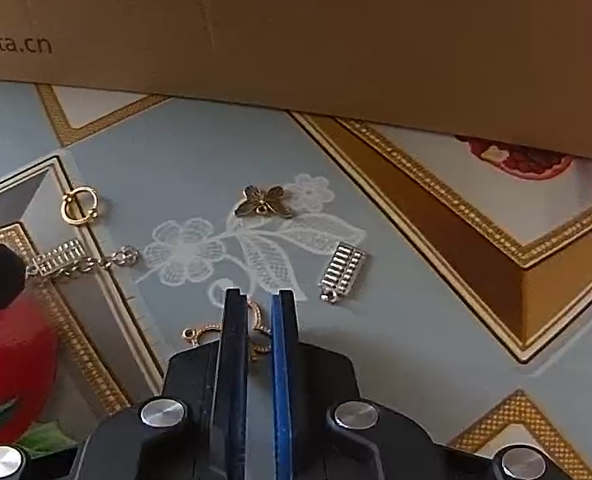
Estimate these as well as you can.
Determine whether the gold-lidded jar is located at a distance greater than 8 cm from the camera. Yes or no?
Not visible
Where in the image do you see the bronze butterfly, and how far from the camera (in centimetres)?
(266, 204), 14.2 cm
